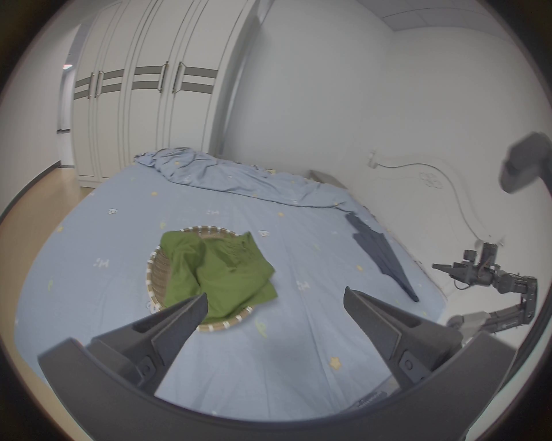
| the spot at pixel (403, 146) distance from viewpoint | 101 centimetres |
| the spot at pixel (365, 140)–the spot at pixel (380, 180) distance | 59 centimetres |
| distance camera to the spot at pixel (242, 131) | 148 centimetres |
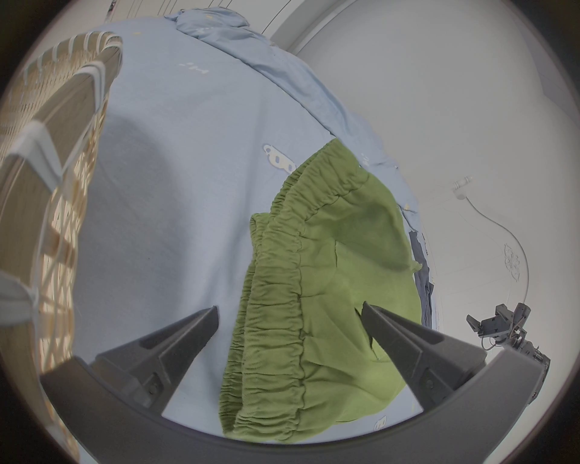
| the spot at pixel (343, 128) distance from viewpoint | 40 centimetres |
| the spot at pixel (194, 231)–the spot at pixel (323, 90) distance | 53 centimetres |
| distance camera to the spot at pixel (201, 236) | 10 centimetres |
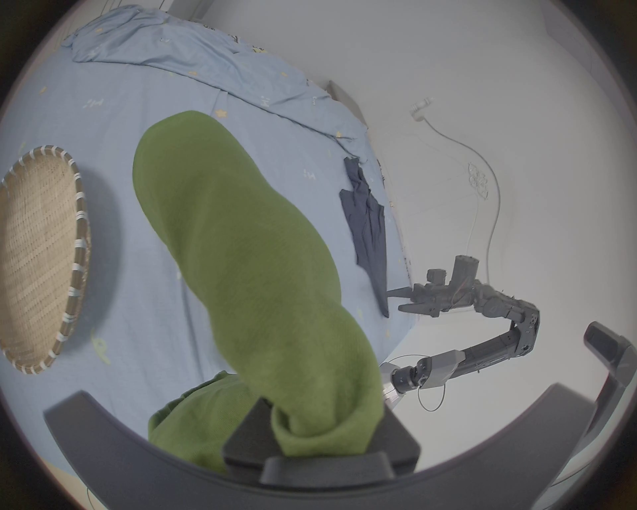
| the spot at pixel (360, 204) distance from viewpoint | 68 centimetres |
| the spot at pixel (358, 107)–the spot at pixel (360, 204) distance | 134 centimetres |
| distance camera to the spot at pixel (340, 213) | 58 centimetres |
